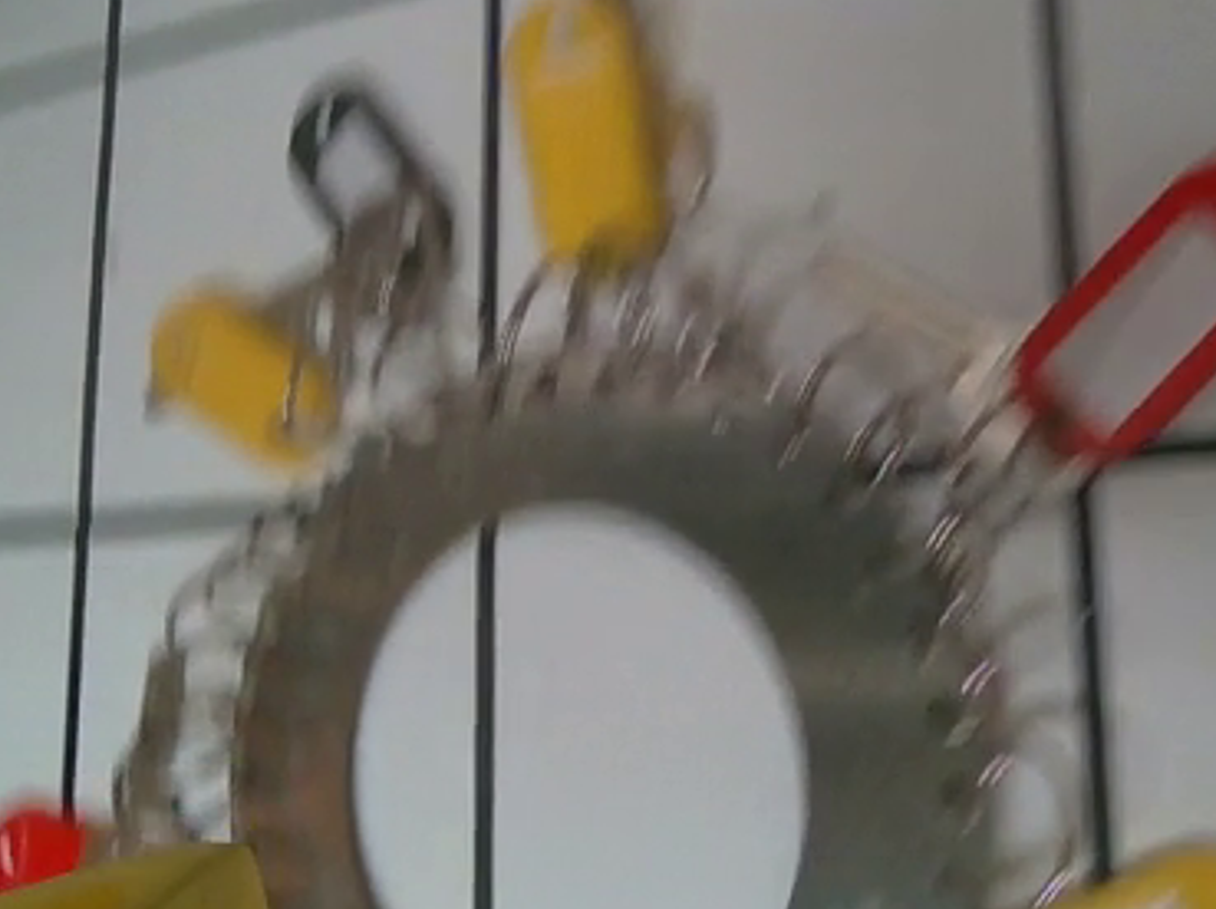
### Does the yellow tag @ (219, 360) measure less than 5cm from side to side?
Yes.

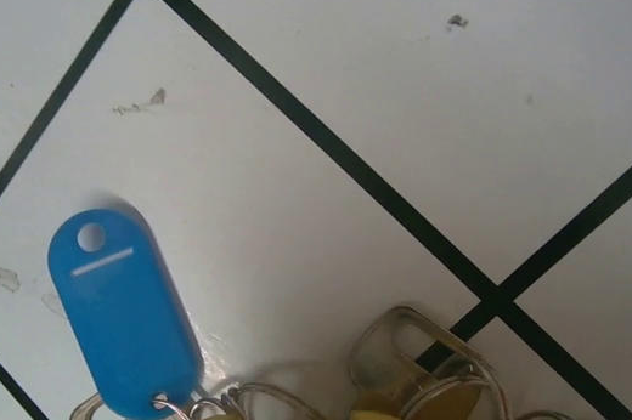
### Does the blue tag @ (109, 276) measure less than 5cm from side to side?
Yes.

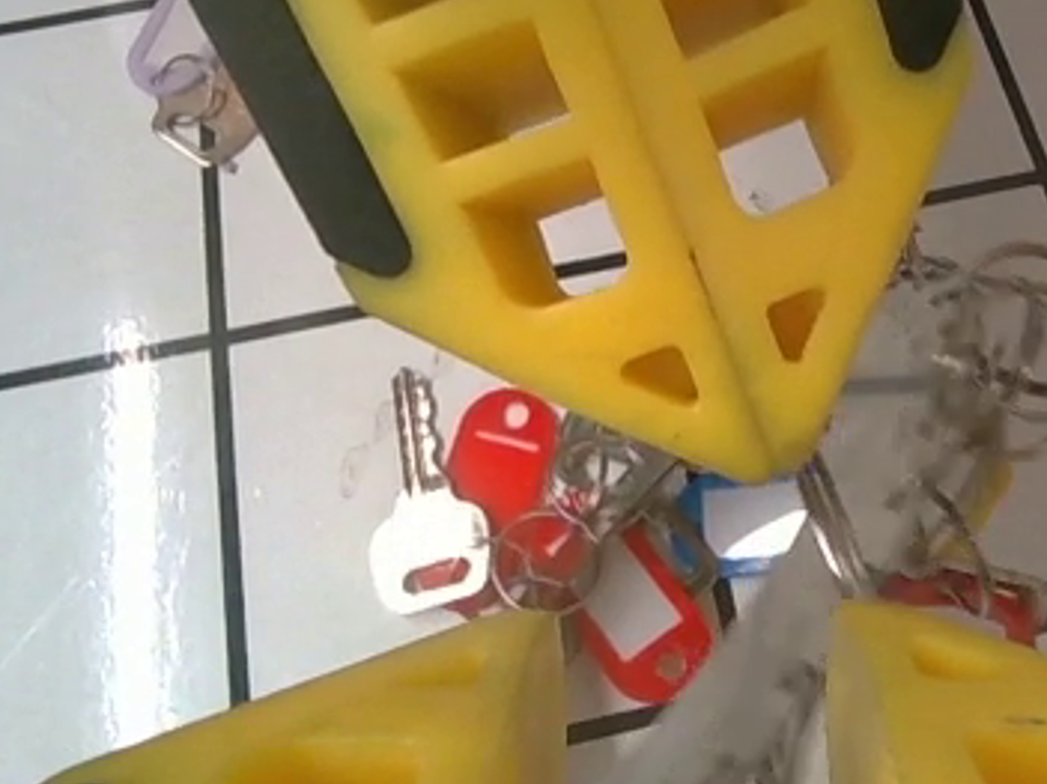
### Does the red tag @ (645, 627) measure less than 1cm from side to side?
No.

